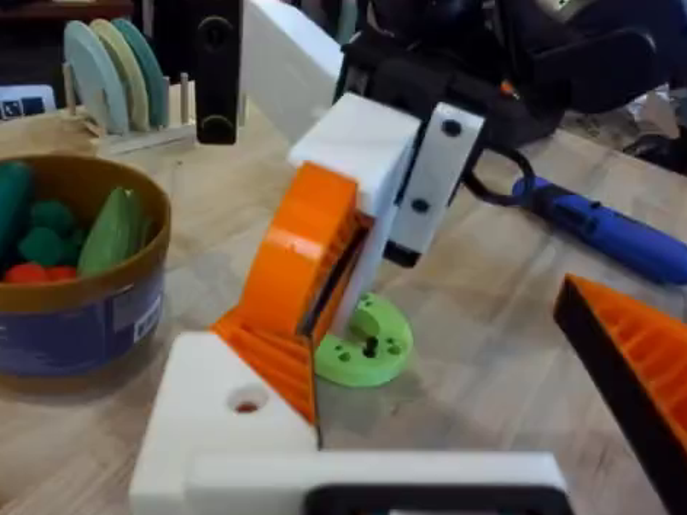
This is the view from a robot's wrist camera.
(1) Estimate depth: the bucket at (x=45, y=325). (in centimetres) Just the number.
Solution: 26.2
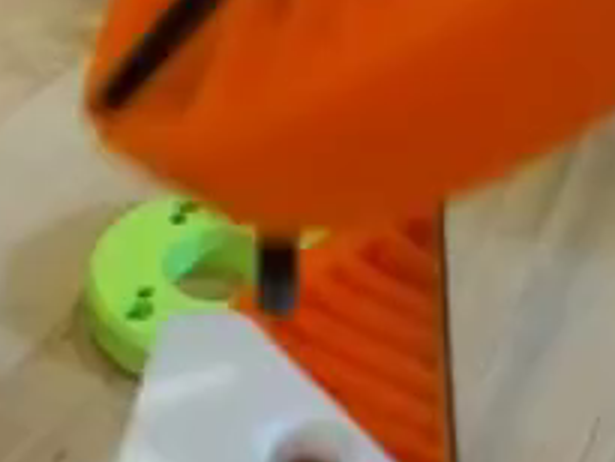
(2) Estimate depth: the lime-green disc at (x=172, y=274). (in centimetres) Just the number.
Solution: 40.4
